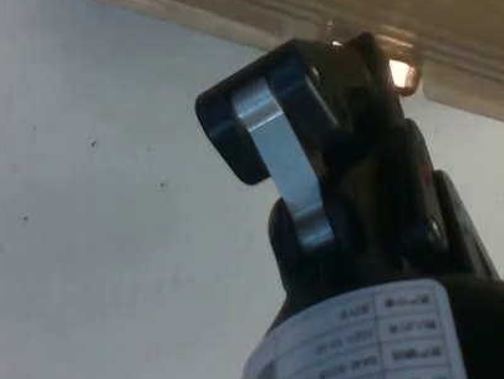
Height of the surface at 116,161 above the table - 0.0 in
